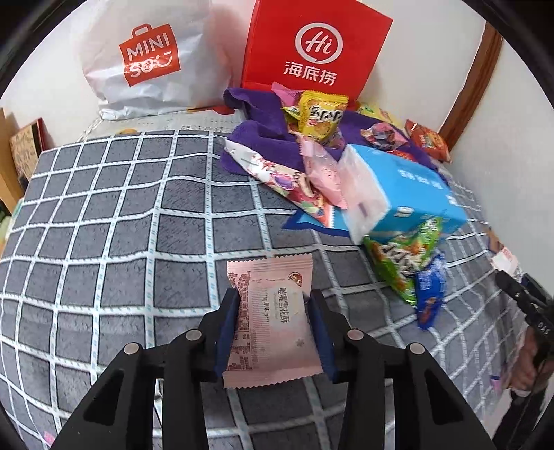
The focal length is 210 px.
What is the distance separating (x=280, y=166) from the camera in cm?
17.2

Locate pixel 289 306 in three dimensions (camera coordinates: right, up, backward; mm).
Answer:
(8, -33, -102)

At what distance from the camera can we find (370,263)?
6.69 inches

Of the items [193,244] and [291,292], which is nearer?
[291,292]

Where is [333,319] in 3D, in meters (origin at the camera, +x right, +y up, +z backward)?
(0.027, -0.036, -0.088)

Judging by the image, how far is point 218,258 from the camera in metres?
0.144

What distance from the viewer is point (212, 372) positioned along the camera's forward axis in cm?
6.2

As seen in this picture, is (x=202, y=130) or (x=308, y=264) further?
(x=202, y=130)

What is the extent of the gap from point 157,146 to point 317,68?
29.8 centimetres

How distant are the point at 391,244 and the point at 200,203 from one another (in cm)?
15.9

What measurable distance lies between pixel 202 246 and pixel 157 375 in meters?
0.098

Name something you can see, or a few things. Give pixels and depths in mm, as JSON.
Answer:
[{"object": "grey checked bedcover", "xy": [121, 224], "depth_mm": 138}, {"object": "purple towel", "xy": [263, 138], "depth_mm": 180}, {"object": "pink snack packet", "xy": [274, 312], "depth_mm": 100}]

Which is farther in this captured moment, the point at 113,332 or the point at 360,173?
the point at 360,173

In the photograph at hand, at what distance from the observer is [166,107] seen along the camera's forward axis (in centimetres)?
26.9

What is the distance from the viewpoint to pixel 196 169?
0.187 m

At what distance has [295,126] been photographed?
245mm

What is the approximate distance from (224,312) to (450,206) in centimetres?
24.2

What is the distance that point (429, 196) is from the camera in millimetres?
162
